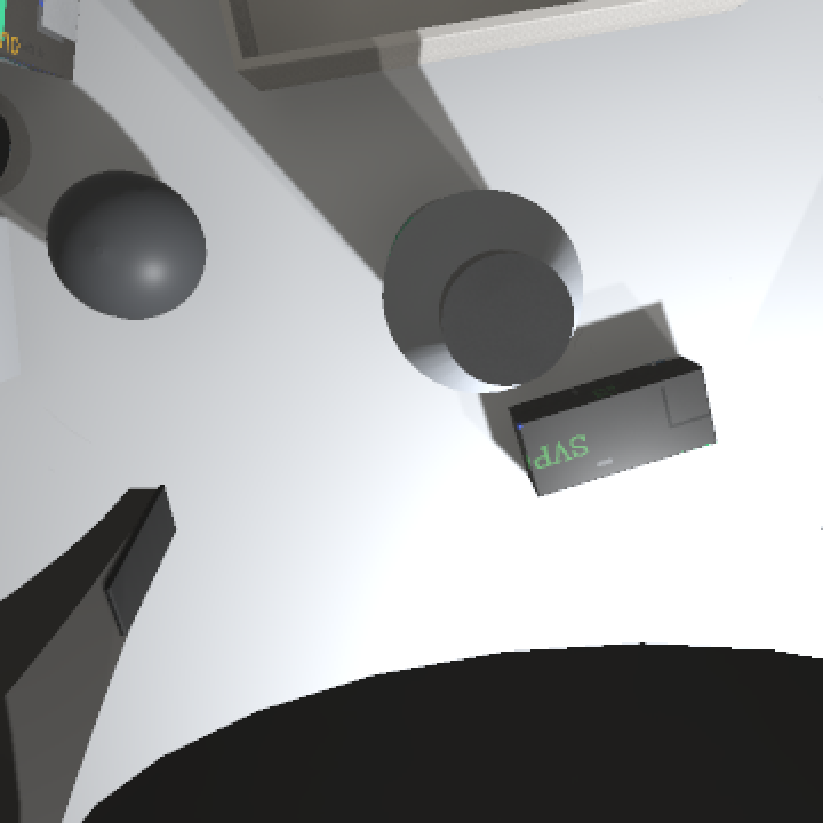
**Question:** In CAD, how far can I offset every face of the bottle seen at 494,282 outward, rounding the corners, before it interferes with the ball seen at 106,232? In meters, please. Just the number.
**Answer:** 0.073

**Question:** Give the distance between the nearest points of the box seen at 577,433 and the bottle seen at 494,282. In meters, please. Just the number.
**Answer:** 0.041

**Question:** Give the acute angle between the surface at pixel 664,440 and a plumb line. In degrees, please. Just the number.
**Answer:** 90

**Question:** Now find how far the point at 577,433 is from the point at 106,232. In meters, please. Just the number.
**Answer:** 0.202

